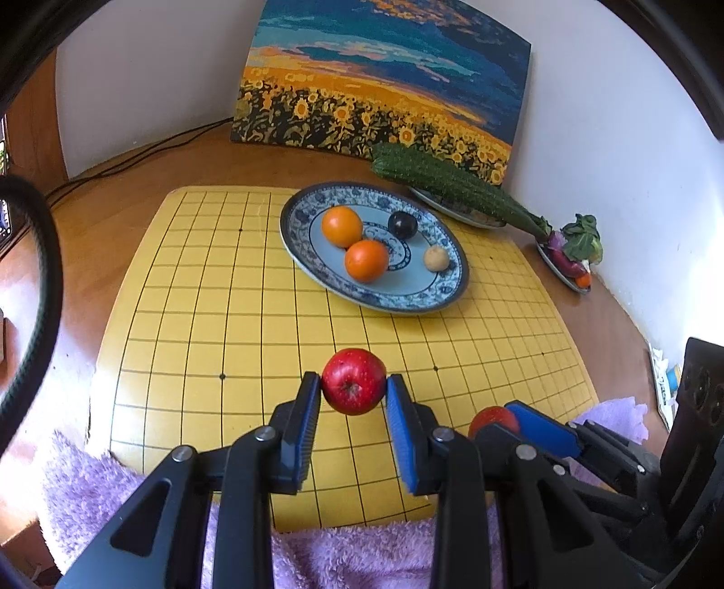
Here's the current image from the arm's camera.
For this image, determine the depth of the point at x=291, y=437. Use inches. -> Roughly 3.0 inches
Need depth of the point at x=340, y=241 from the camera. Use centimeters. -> Roughly 21.7 centimeters
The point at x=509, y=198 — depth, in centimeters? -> Roughly 33.4 centimeters
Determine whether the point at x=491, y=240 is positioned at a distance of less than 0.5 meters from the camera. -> Yes
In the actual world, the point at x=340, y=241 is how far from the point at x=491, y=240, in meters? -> Roughly 0.239 meters
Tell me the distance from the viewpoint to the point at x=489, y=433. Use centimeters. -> Roughly 10.8 centimeters
